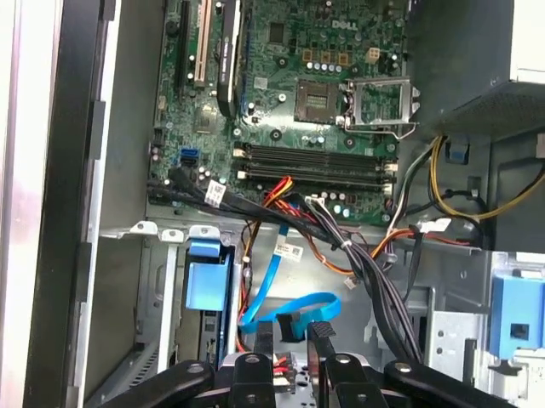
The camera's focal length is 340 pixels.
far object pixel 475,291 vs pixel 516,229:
pixel 516,229
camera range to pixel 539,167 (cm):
29.7
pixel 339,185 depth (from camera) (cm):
32.7
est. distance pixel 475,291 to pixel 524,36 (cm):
16.1
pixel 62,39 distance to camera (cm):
17.3
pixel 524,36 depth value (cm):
20.6
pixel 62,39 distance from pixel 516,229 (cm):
38.3
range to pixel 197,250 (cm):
18.8
